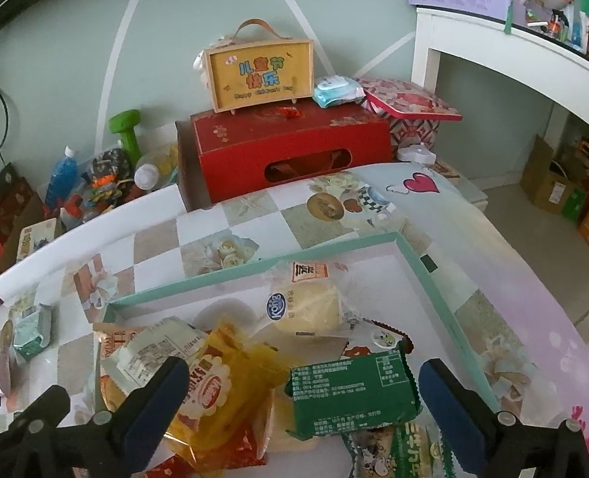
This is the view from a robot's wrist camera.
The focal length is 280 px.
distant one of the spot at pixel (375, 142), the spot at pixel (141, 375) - The spot at pixel (375, 142)
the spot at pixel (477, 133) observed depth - 879 mm
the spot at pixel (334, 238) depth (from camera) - 292 mm
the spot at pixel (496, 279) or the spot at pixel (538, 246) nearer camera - The spot at pixel (496, 279)
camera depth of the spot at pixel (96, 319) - 237 mm
